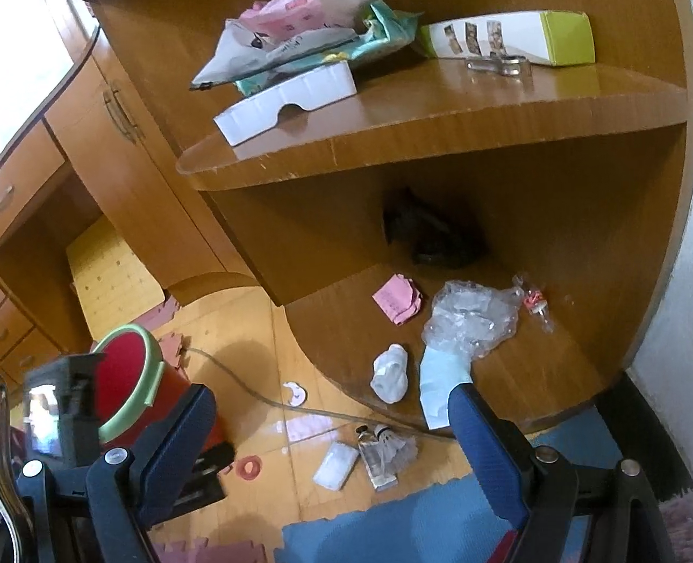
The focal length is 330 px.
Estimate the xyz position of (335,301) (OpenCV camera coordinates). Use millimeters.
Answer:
(-20, 35, 576)

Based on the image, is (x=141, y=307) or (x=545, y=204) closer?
(x=545, y=204)

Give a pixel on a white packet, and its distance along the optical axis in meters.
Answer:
[336,466], 0.464 meters

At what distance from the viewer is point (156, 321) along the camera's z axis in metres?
0.988

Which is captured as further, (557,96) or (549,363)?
(549,363)

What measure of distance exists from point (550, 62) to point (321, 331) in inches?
18.86

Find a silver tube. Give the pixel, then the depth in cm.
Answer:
(376, 460), 45.4 cm

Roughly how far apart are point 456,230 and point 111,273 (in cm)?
121.8

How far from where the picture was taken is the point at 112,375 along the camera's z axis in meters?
0.518

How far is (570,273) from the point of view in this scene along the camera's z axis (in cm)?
31.7

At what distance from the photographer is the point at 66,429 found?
11.4 centimetres

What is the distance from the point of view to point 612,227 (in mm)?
213

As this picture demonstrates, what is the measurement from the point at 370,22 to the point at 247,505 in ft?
2.230

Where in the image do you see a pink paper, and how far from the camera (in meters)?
(398, 299), 0.503 meters

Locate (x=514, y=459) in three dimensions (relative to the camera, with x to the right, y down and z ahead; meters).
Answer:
(0.046, 0.047, 0.071)

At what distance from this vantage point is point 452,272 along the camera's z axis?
527mm

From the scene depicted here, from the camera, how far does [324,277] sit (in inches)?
23.59

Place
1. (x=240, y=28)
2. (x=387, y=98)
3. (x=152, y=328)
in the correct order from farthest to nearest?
(x=152, y=328)
(x=240, y=28)
(x=387, y=98)

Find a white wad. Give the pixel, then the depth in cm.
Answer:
(391, 373), 39.3 cm

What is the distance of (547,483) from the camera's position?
6.1 centimetres

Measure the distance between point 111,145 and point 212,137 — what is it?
465mm
